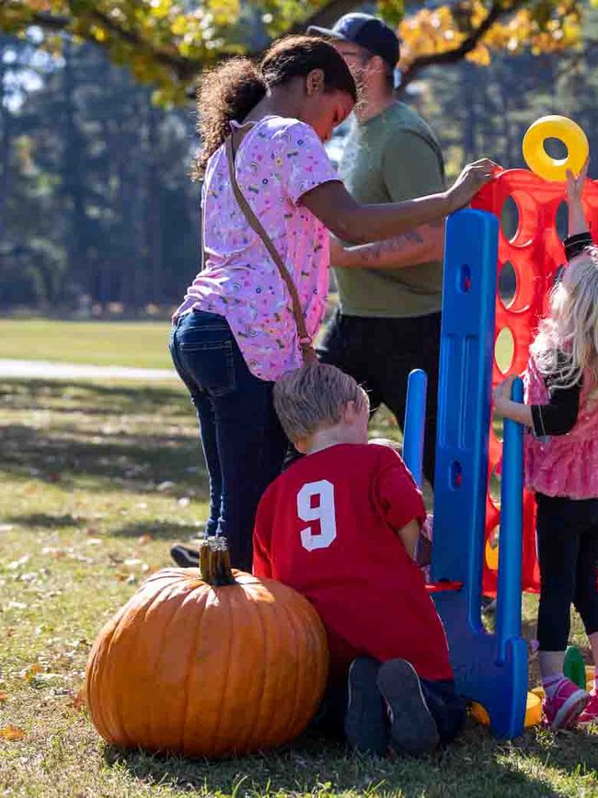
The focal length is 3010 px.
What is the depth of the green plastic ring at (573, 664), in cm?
963.4
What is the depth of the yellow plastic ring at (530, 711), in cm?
903.8
